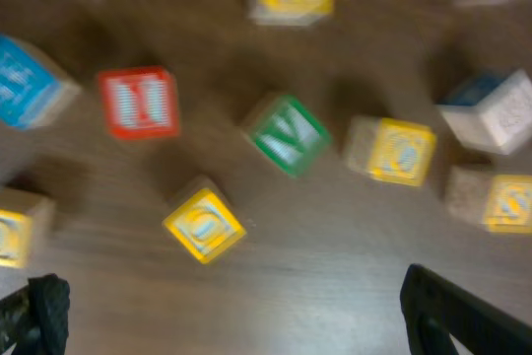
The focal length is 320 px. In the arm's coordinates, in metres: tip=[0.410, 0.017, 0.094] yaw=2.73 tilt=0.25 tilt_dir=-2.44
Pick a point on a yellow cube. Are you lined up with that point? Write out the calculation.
Yellow cube: at (203, 225)
Going straight down, the gripper lands at: (207, 210)
Offset right in the picture: about -0.003 m
Offset up in the picture: about -0.008 m
Picture right, in the arm's axes = (cos(yaw), sin(yaw)) = (cos(2.73), sin(2.73)) = (-0.916, 0.400)
Picture up, in the arm's axes = (-sin(yaw), cos(yaw)) = (-0.400, -0.916)
Move = offset right * picture right + offset up * picture up = -0.003 * (-0.916, 0.400) + (-0.008) * (-0.400, -0.916) = (0.006, 0.006) m
Goal = tip + move = (0.410, 0.017) + (0.006, 0.006) = (0.416, 0.023) m
Distance to move = sqrt(0.006^2 + 0.006^2) = 0.008 m
Lined up (within 0.02 m)? 0.008 < 0.02, so yes
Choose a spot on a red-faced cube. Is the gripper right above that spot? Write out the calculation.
Red-faced cube: at (140, 88)
Going straight down, the gripper lands at: (207, 210)
Offset right in the picture: about -0.032 m
Offset up in the picture: about 0.060 m
Picture right, in the arm's axes = (cos(yaw), sin(yaw)) = (cos(2.73), sin(2.73)) = (-0.916, 0.400)
Picture up, in the arm's axes = (-sin(yaw), cos(yaw)) = (-0.400, -0.916)
Move = offset right * picture right + offset up * picture up = -0.032 * (-0.916, 0.400) + 0.060 * (-0.400, -0.916) = (0.005, -0.068) m
Goal = tip + move = (0.410, 0.017) + (0.005, -0.068) = (0.415, -0.051) m
Distance to move = sqrt(0.005^2 + (-0.068)^2) = 0.068 m
Lined up (within 0.02 m)? 0.068 >= 0.02, so no
